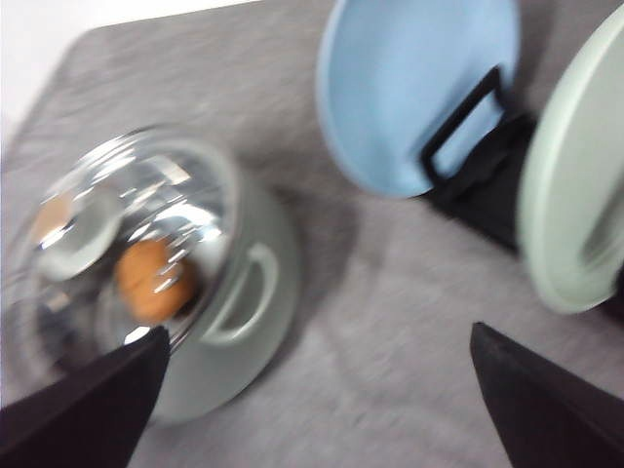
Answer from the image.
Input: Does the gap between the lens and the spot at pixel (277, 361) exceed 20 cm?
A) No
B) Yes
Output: B
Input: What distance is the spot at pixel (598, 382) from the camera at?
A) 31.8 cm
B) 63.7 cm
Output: A
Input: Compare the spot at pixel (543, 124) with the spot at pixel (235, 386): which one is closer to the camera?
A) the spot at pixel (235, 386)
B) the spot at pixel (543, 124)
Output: B
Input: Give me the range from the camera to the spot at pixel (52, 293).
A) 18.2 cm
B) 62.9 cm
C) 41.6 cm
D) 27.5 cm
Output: C
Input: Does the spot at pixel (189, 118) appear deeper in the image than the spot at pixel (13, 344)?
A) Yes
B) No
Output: A
